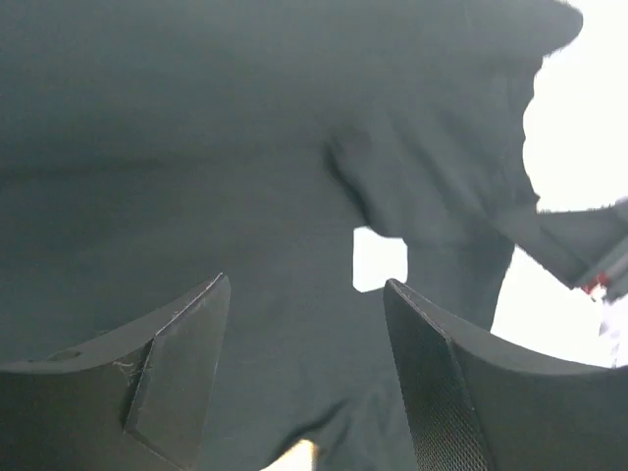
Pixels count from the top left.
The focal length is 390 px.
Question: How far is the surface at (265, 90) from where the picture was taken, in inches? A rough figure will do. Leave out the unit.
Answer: 9

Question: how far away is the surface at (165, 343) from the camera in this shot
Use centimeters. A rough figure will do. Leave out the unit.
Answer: 9

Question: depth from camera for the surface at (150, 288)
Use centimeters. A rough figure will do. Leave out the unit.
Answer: 23

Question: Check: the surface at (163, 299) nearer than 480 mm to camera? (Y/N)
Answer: Y

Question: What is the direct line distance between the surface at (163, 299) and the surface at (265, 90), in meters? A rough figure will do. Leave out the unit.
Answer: 0.14

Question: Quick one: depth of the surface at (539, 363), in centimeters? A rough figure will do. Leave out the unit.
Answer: 7

